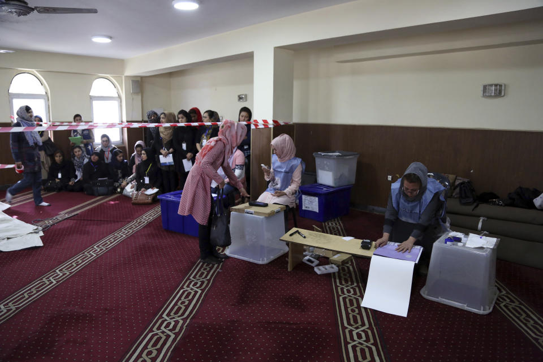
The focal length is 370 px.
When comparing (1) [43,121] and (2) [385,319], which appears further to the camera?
(1) [43,121]

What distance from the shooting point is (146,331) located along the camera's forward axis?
2617mm

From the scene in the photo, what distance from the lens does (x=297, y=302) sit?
9.93 ft

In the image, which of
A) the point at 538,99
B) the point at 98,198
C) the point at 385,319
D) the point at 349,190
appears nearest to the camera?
the point at 385,319

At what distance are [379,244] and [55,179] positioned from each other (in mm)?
6603

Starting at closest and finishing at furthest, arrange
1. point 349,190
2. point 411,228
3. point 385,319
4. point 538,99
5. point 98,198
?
1. point 385,319
2. point 411,228
3. point 538,99
4. point 349,190
5. point 98,198

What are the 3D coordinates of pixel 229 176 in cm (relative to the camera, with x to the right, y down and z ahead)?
(-44, -5, 388)

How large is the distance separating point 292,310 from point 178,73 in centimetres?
785

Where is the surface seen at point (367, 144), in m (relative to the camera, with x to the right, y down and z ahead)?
(1.47, -0.56, 5.70)

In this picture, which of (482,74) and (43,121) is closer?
(482,74)

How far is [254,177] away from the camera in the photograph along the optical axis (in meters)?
5.87

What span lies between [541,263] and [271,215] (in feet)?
8.90

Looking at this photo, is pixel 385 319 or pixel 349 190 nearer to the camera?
pixel 385 319

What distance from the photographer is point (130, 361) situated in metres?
2.29

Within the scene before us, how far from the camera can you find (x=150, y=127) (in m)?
7.79

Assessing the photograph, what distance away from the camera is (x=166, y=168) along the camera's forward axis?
652 cm

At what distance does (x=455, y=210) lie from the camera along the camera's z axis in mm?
4301

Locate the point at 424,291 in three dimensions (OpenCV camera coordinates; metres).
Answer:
(1.28, 0.93, 3.11)

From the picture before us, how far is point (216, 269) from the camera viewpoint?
365 centimetres

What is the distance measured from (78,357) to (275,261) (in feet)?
6.46

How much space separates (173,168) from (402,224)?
433cm

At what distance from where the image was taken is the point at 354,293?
3166 mm

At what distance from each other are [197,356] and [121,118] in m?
8.14
